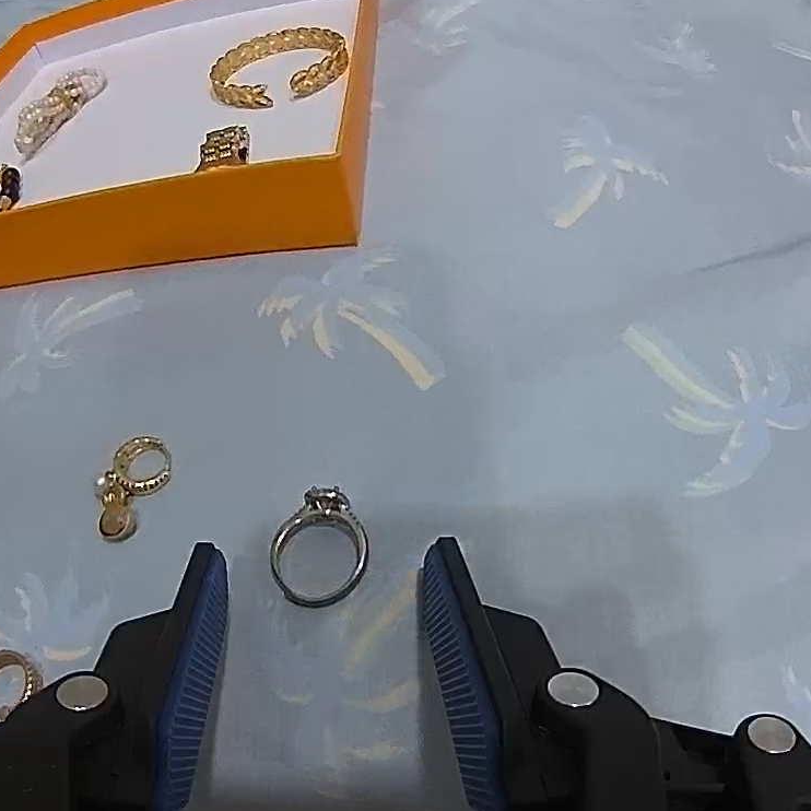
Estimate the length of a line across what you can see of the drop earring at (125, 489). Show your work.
Real size ≈ 2.7 cm
Endpoints: (97, 529), (161, 440)
Size in pixels = √((161 − 97)² + (529 − 440)²) = 110 px
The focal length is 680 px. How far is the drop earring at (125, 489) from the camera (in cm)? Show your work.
Depth = focal length × real size ÷ size in pixels = 680 × 2.7 ÷ 110 = 16.7 cm
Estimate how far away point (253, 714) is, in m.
0.118
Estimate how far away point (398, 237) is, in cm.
18.7
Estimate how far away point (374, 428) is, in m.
0.152
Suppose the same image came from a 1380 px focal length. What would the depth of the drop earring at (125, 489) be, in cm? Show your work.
Depth = focal length × real size ÷ size in pixels = 1380 × 2.7 ÷ 110 = 33.9 cm
